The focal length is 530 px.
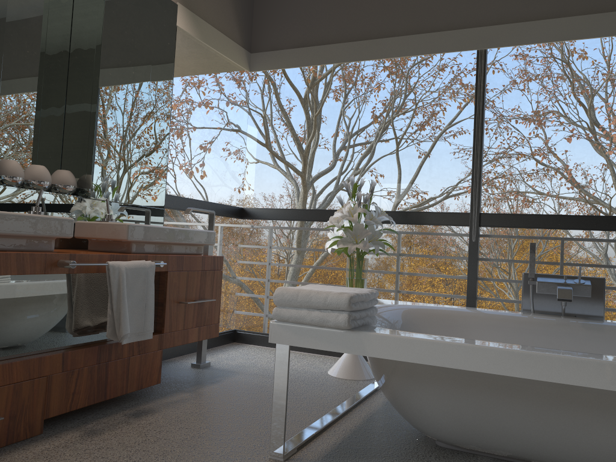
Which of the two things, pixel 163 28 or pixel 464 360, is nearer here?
pixel 464 360

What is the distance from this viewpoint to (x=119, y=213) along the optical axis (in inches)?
120

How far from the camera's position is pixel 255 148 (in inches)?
273

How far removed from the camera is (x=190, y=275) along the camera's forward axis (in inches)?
115

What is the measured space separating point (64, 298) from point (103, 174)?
35.8 inches

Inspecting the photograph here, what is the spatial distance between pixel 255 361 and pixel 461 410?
188 cm

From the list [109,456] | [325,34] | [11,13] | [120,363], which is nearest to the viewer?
[109,456]

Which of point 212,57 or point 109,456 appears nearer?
point 109,456

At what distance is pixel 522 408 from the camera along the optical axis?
1.86 meters

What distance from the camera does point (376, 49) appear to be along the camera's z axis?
12.7 ft

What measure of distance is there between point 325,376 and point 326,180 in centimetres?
337

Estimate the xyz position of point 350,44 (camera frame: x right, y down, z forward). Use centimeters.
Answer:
(32, -135, 397)

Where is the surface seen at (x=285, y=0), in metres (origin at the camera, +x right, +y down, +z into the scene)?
(-0.18, -1.78, 4.23)

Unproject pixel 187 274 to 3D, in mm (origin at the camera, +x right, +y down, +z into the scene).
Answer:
(-653, 262, 2889)

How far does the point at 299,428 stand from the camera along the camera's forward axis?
2.32 meters

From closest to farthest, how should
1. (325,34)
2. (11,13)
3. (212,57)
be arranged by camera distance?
1. (11,13)
2. (325,34)
3. (212,57)

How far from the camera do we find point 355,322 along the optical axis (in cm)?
189

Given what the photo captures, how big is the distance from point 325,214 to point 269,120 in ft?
54.0

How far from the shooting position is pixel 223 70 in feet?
31.5

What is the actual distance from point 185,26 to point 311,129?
13.1 meters

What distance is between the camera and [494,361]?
5.48ft

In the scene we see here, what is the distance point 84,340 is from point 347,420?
123 centimetres
